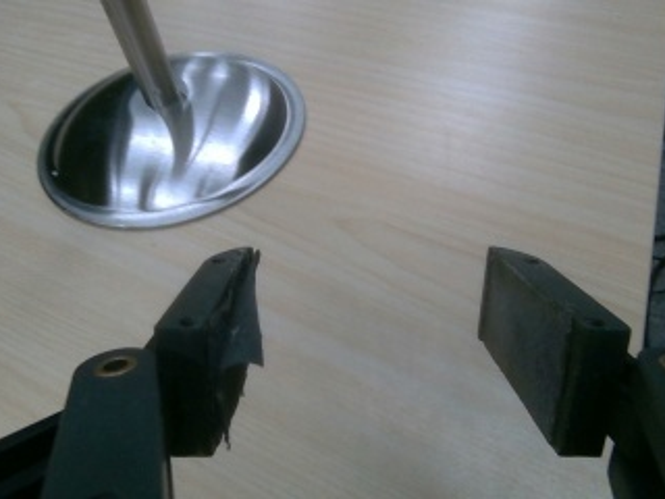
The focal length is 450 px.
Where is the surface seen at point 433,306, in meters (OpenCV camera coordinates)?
(0.041, 0.023, 0.185)

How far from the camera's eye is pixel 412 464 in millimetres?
152

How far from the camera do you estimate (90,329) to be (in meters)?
0.19

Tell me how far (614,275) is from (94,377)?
0.20 m

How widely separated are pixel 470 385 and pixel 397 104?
0.16 metres

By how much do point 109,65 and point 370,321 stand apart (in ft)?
0.84

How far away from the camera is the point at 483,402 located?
0.16 meters

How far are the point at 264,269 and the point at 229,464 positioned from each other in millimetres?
80

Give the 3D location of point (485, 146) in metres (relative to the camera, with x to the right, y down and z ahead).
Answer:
(0.079, -0.053, 0.233)

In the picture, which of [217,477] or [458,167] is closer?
[217,477]

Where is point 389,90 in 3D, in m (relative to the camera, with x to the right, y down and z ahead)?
(0.033, -0.093, 0.265)

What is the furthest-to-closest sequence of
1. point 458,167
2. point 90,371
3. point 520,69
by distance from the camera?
point 520,69 → point 458,167 → point 90,371

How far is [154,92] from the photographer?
244mm

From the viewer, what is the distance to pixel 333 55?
0.29 metres

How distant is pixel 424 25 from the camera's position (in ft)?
0.99

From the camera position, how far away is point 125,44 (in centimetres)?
22.0

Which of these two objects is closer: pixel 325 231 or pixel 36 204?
pixel 325 231

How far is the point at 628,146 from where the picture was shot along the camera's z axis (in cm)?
22.7

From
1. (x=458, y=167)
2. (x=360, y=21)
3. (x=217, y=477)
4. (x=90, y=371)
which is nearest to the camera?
(x=90, y=371)

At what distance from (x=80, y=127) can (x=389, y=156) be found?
0.18 m

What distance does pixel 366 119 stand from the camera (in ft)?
0.82

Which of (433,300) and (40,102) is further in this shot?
(40,102)

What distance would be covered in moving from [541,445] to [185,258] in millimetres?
160
